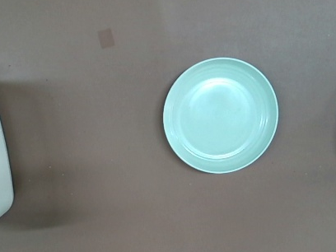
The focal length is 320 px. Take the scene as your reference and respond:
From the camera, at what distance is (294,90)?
1.938 feet

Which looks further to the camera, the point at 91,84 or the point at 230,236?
the point at 230,236

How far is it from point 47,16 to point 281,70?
1.370 feet

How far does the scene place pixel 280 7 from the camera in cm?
57.6

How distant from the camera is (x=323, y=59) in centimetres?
58.9

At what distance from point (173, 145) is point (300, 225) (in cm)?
29.4

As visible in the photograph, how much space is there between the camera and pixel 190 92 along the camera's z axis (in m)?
0.569

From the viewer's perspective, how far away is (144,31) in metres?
0.564

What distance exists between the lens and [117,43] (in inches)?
22.15

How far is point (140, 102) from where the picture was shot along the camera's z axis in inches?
22.62

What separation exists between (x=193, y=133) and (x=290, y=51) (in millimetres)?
221

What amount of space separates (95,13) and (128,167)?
27.5 cm

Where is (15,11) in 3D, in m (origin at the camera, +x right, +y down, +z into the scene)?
(-0.262, -0.197, 0.547)

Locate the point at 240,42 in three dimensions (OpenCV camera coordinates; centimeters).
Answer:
(12.5, -14.4, 57.7)

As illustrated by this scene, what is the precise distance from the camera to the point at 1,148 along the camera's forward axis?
1.733ft

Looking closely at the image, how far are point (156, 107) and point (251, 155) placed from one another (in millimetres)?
191

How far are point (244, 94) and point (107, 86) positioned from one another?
24.2cm

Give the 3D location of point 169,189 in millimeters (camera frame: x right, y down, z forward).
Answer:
(2, 118, 592)

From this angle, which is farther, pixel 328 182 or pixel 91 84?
pixel 328 182

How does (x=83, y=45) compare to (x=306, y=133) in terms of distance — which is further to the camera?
(x=306, y=133)

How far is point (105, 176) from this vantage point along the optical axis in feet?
1.910
